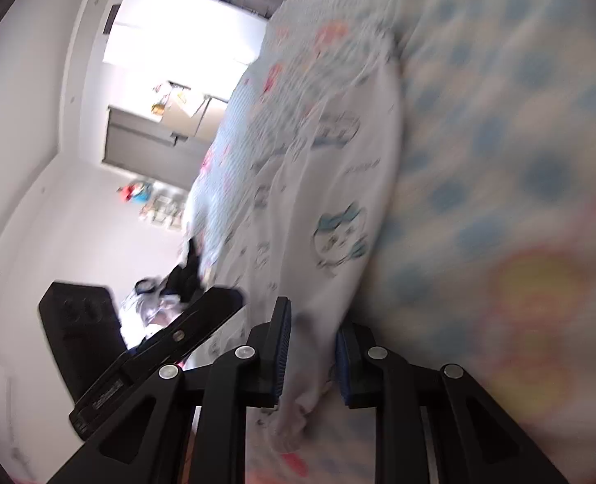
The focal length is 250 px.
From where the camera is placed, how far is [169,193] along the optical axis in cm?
295.3

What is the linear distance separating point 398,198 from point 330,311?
53 mm

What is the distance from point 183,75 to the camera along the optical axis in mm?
1577

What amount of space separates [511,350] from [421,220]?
55 mm

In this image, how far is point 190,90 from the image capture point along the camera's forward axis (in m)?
1.72

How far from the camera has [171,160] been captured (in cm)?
265.0

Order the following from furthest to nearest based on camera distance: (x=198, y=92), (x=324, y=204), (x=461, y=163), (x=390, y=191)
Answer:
(x=198, y=92), (x=324, y=204), (x=390, y=191), (x=461, y=163)

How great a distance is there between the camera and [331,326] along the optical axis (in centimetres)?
9.8

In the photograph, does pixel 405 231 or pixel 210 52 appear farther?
pixel 210 52

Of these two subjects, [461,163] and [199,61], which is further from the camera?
[199,61]

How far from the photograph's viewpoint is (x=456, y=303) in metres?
0.07

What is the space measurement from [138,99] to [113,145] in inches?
36.70

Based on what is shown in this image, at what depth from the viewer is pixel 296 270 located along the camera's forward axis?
0.404 ft

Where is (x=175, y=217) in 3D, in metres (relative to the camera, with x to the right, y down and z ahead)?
(-1.510, -0.296, 2.851)

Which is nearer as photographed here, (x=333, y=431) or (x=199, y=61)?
(x=333, y=431)

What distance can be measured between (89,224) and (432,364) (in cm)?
308.9

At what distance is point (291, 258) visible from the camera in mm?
127

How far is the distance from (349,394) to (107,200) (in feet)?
10.71

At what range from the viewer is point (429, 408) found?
5.8cm

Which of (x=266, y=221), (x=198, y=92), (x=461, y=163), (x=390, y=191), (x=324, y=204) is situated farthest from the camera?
(x=198, y=92)

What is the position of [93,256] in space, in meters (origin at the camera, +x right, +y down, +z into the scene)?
(-2.103, 0.147, 1.957)

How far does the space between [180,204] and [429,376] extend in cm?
333.1

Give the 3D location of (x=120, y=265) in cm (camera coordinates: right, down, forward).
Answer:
(-185.9, 24.3, 216.4)
